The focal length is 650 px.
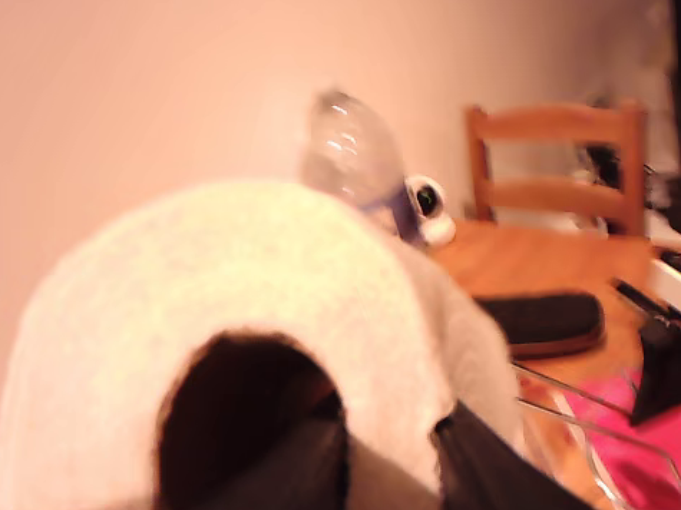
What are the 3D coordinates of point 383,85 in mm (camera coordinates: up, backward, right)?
(297, -1135, 76)

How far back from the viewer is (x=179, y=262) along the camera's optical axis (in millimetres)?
110

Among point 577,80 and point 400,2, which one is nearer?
point 400,2

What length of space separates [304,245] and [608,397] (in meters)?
0.72

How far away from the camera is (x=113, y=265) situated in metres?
0.11

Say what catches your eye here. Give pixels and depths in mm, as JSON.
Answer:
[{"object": "paper towel roll", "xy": [208, 337], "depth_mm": 107}]

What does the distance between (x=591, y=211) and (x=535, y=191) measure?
0.11 meters

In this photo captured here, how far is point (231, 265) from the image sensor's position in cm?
11.0

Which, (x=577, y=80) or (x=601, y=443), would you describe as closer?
(x=601, y=443)

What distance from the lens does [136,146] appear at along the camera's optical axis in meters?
0.86

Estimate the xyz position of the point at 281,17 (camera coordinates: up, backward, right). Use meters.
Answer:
(0.354, -0.978, -0.087)

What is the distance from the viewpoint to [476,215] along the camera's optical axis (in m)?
1.27

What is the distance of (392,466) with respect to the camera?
10.4cm

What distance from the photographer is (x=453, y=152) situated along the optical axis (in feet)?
4.24

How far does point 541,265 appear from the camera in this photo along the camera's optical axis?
0.99m

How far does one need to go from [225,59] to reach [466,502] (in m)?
0.90

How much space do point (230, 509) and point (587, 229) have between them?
3.762 feet

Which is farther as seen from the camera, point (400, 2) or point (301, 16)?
point (400, 2)
